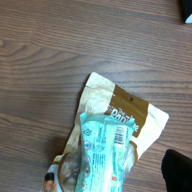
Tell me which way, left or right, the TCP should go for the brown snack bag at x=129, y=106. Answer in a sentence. I'd say right.
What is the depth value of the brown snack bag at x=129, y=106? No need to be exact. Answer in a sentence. The camera is 27 cm from the brown snack bag at x=129, y=106.
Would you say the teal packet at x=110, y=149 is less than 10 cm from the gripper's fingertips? no
